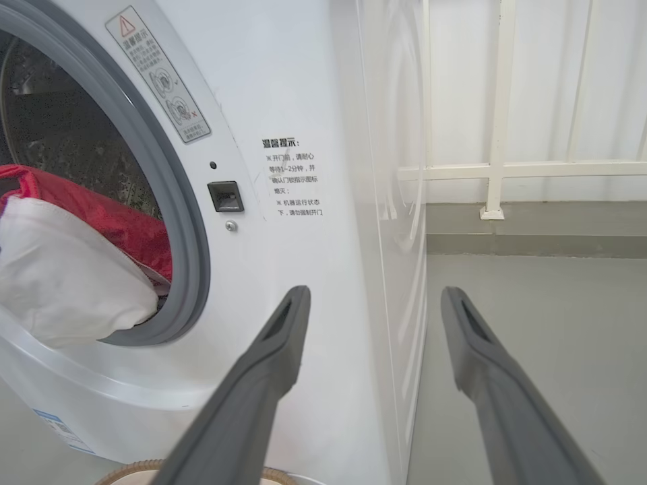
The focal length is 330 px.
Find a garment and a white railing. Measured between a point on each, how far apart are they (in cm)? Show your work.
Garment: at (70, 285), depth ≈ 27.9 cm
White railing: at (495, 170), depth ≈ 105.5 cm
Gap in the image plane ≈ 75.8 cm
Depth gap = 105.5 - 27.9 = 77.6 cm
Total distance = √(gap in the image plane² + depth gap²) = √(75.8² + 77.6²) = 108.5 cm
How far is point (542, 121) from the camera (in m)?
1.055
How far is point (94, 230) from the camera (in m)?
0.306
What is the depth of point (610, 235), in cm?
93.8
